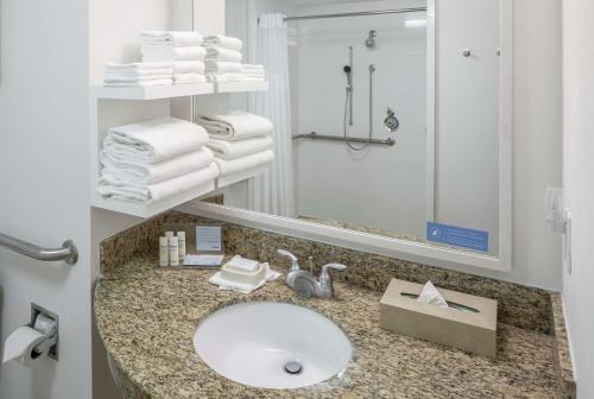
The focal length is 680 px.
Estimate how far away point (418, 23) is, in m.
1.666
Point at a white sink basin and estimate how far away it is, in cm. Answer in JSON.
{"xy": [272, 344], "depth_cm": 171.0}
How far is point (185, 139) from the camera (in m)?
1.708
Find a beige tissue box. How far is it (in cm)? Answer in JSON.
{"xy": [441, 318], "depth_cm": 150.5}
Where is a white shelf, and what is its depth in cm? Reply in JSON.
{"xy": [151, 206], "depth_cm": 164.5}
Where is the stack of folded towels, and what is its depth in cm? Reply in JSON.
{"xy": [155, 160], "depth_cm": 160.8}
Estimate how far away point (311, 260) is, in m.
1.831
